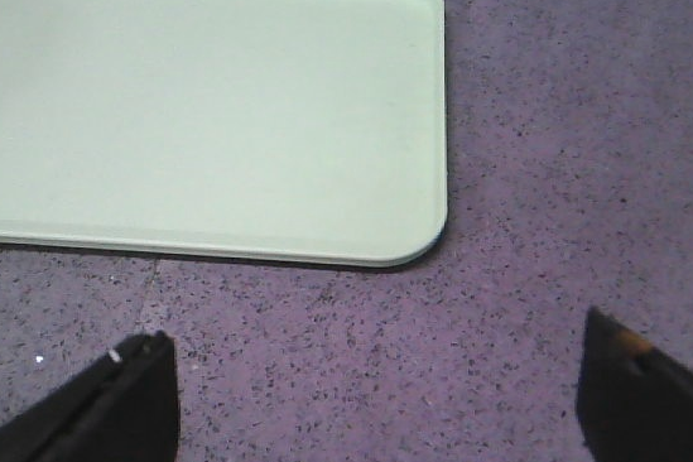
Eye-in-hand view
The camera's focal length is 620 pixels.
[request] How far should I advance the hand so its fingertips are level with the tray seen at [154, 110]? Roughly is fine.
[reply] 27 centimetres
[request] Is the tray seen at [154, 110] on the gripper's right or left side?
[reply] left
